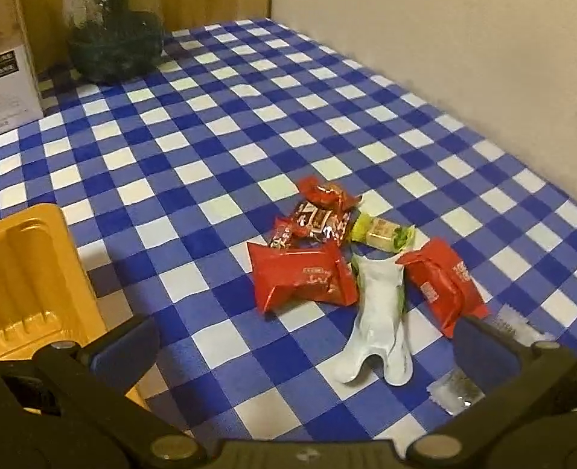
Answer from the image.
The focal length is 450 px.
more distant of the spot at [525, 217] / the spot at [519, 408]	the spot at [525, 217]
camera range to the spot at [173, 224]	13 in
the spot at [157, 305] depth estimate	11 in
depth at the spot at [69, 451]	2 in
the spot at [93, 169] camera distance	15 in
